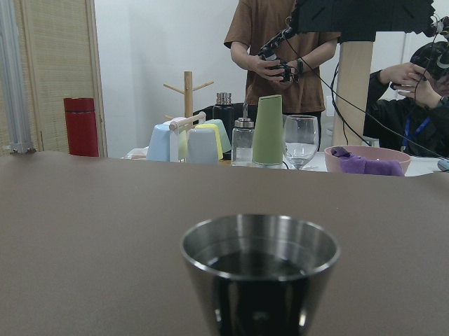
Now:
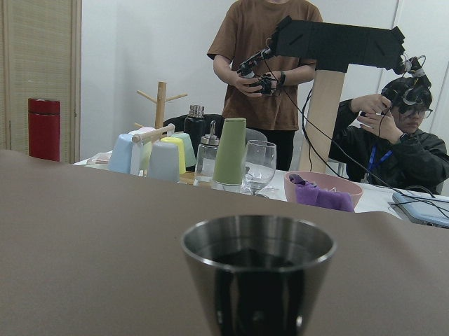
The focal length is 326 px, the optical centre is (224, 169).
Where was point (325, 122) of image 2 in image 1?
[356, 96]
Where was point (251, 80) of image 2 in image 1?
[273, 62]
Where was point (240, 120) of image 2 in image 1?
[276, 97]
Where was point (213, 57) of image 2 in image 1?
[230, 45]
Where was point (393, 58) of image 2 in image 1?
[423, 20]
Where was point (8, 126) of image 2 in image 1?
[39, 136]
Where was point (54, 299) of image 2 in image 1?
[132, 275]
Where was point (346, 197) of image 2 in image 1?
[395, 164]
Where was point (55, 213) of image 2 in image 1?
[109, 200]
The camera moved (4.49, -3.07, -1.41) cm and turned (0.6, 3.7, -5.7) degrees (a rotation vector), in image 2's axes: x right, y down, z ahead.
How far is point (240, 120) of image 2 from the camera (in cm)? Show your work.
Same point in image 1: (276, 97)
Lens distortion: small
With the camera's turn undone = (276, 97) rotated by (-0.6, -3.7, 5.7) degrees = (261, 106)
Shift in x = 261 − 240 = 21 px
Pixels from centre = 261 − 224 = 37 px
Depth = (focal length × move right − pixels from centre × move ahead) ÷ shift = (326 × 4.49 − 37 × (-1.41)) ÷ 21 = (1463.74 − (-52.17)) ÷ 21 = 1515.91 ÷ 21 = 72.2 cm
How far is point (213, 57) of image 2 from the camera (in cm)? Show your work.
Same point in image 1: (230, 45)
Lens distortion: small
With the camera's turn undone = (230, 45) rotated by (-0.6, -3.7, 5.7) degrees = (221, 49)
Shift in x = 221 − 213 = 8 px, too small to triangulate
Depth ≈ 172.8 cm
